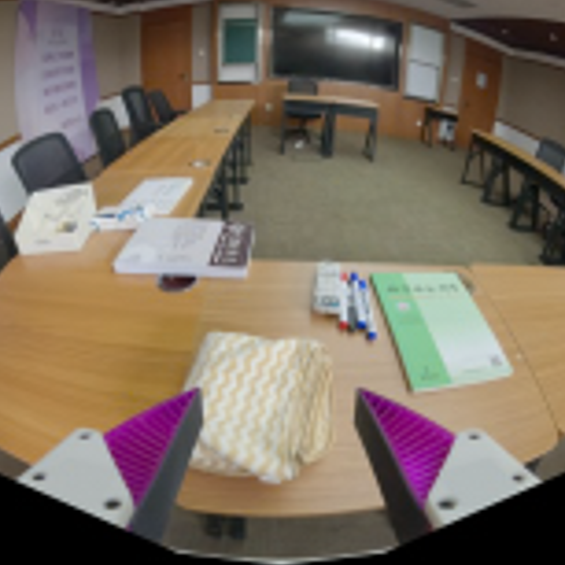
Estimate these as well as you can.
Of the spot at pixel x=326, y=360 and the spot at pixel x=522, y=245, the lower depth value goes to the spot at pixel x=326, y=360.
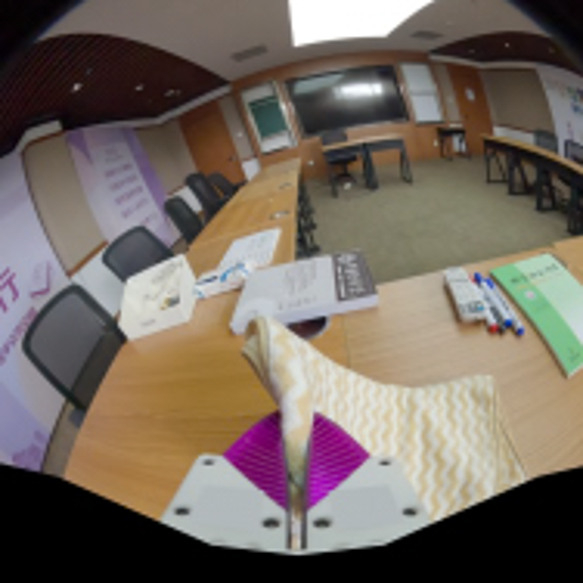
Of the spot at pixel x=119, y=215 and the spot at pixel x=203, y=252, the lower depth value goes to the spot at pixel x=203, y=252.
